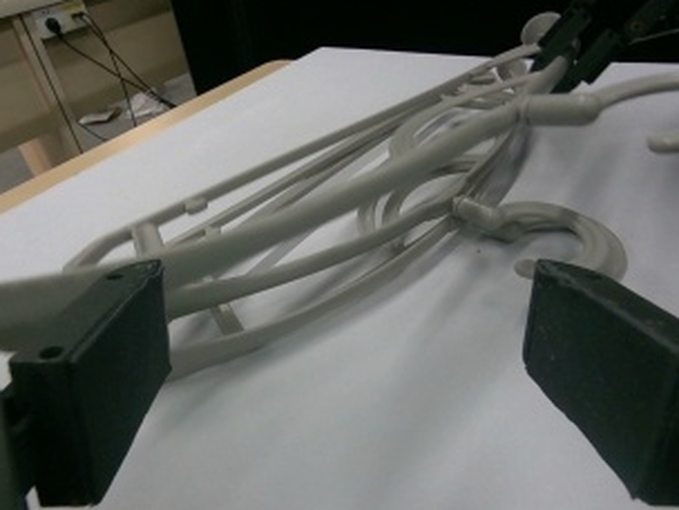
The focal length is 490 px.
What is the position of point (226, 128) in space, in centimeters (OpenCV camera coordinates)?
(-11.9, -13.3, 50.2)

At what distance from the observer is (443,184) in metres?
0.36

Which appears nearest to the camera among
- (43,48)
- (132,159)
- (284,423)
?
(284,423)

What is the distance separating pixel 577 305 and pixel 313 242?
0.24 metres

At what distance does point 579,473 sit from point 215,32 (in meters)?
1.52

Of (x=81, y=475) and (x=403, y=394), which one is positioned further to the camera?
(x=403, y=394)

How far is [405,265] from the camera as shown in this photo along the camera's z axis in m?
0.29

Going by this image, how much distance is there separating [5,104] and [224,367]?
1571mm

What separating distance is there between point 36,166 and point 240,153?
1838 millimetres

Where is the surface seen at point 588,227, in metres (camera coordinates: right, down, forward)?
(0.146, -0.016, 0.294)

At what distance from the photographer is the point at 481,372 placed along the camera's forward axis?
228 millimetres

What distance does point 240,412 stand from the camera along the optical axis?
0.724 feet

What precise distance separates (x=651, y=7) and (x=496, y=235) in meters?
0.14

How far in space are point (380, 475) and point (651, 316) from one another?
0.14 m

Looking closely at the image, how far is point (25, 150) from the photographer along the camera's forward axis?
73.25 inches

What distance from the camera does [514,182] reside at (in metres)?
0.36

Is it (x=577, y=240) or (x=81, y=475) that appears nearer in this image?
(x=81, y=475)

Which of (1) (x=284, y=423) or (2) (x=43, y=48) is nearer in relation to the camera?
(1) (x=284, y=423)

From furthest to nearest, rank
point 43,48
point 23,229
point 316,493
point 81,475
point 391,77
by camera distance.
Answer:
1. point 43,48
2. point 391,77
3. point 23,229
4. point 316,493
5. point 81,475

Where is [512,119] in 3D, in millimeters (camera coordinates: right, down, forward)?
(91, -72, 262)

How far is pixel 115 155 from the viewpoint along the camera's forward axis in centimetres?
47.6

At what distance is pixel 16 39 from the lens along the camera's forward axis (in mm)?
1354

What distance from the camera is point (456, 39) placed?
1.00m
